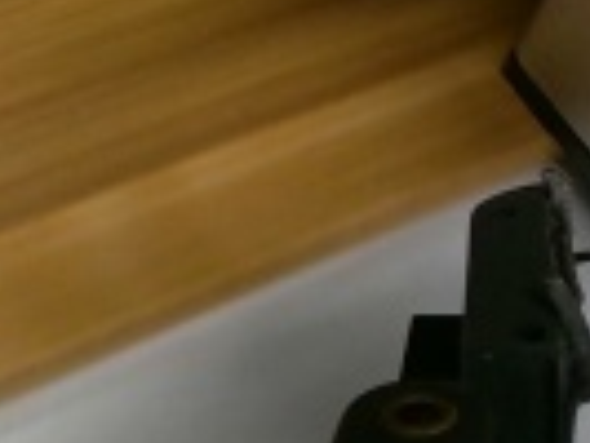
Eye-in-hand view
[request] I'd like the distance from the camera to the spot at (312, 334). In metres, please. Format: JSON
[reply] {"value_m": 0.148}
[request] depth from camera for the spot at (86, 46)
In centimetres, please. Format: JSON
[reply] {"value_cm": 16.7}
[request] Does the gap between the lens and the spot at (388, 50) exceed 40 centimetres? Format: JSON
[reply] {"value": false}
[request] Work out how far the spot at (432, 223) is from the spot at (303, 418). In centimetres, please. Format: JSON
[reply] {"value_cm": 3.7}
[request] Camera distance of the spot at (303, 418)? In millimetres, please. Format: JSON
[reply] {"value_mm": 142}
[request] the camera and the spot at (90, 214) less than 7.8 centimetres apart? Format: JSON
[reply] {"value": false}
